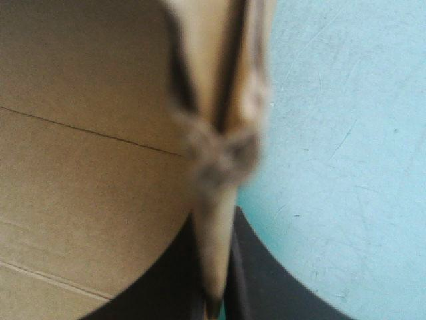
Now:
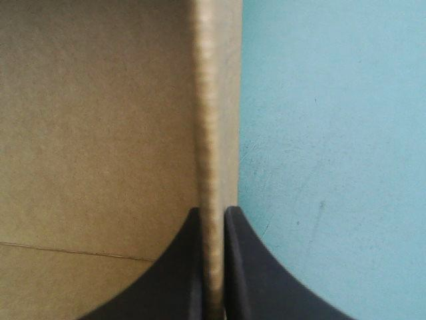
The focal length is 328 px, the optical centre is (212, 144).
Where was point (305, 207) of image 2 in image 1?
[409, 109]
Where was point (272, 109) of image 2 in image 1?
out of view
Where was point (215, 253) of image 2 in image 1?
moved
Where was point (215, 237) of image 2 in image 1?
moved
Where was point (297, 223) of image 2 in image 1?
[395, 132]
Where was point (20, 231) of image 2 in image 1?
out of view
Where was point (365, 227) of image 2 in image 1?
out of view
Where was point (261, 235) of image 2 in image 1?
[338, 146]
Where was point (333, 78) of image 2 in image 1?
out of view
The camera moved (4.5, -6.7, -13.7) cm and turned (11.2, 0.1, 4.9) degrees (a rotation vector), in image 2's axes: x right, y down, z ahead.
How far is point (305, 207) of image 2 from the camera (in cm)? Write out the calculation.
In image 1: (409, 109)
Lens distortion: small
Without the rotation = (409, 109) rotated by (-11.2, -0.1, -4.9) degrees = (406, 157)
Shift in x = 406 - 305 = 101 px
Pixels from centre = 406 - 212 = 194 px
Depth = (focal length * move right - pixels from centre * move ahead) / shift = (328 * 4.5 - 194 * (-13.7)) / 101 = (1476 - (-2657.8)) / 101 = 4133.8 / 101 = 40.9 cm
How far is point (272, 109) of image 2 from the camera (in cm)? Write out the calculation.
In image 1: out of view, so can't triangulate
Estimated depth ~ 46.5 cm
